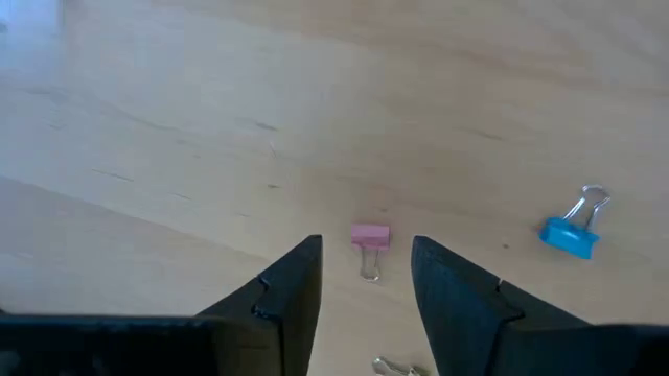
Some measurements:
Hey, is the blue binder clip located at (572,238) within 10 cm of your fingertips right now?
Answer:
yes
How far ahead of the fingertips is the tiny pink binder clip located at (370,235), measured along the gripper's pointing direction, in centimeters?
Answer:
3.0
